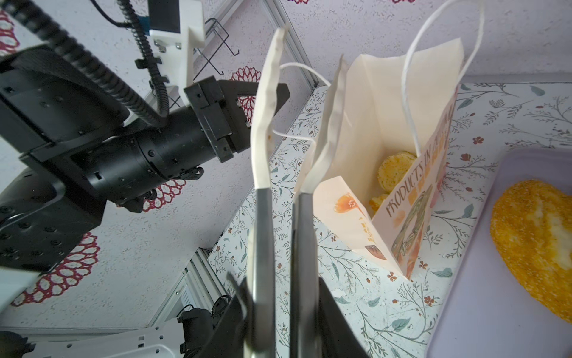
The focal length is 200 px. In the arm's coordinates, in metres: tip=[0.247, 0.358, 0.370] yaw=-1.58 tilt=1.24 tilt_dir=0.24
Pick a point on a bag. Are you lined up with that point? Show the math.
Bag: pixel (386, 236)
Spot straight below the gripper: (407, 332)
Error right in the image ≈ 0.037 m, ignoring height (the point only appears left of the landing spot because of the viewpoint)
Error up in the image ≈ 0.059 m
Image right, in the arm's axes = (cos(yaw), sin(yaw)) = (cos(-1.58), sin(-1.58)) = (-0.009, -1.000)
Image up, in the arm's axes = (-sin(yaw), cos(yaw)) = (1.000, -0.009)
Move = error right × image right + error up × image up = 0.037 × (-0.009, -1.000) + 0.059 × (1.000, -0.009) = (0.059, -0.038) m
New position = tip + move = (0.247, 0.358) + (0.059, -0.038) = (0.306, 0.320) m
Distance to move = √(0.059² + (-0.038)²) = 0.070 m
Lined up (within 0.02 m)? 0.070 ≥ 0.02, so no
